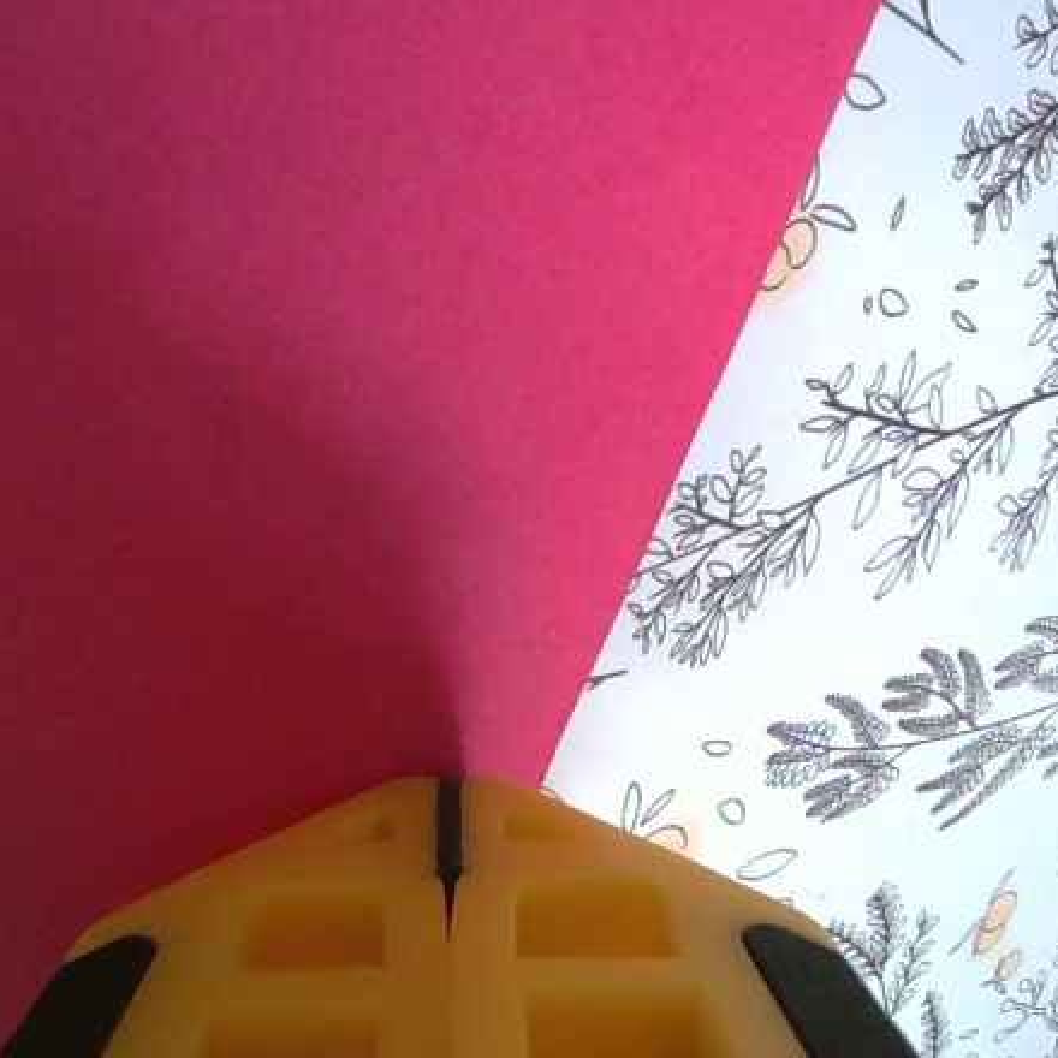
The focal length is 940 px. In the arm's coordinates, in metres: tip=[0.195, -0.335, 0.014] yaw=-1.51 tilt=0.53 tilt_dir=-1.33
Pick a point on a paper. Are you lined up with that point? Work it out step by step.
Paper: pixel (179, 337)
Where the gripper would land: (443, 821)
Offset right in the picture ≈ -0.021 m
Offset up in the picture ≈ 0.051 m
Picture right, in the arm's axes = (cos(yaw), sin(yaw)) = (cos(-1.51), sin(-1.51)) = (0.061, -0.998)
Picture up, in the arm's axes = (-sin(yaw), cos(yaw)) = (0.998, 0.061)
Move = offset right × picture right + offset up × picture up = -0.021 × (0.061, -0.998) + 0.051 × (0.998, 0.061) = (0.050, 0.024) m
Target = tip + move = (0.195, -0.335) + (0.050, 0.024) = (0.245, -0.311) m
Distance to move = √(0.050² + 0.024²) = 0.055 m
Lined up (within 0.02 m)? 0.055 ≥ 0.02, so no
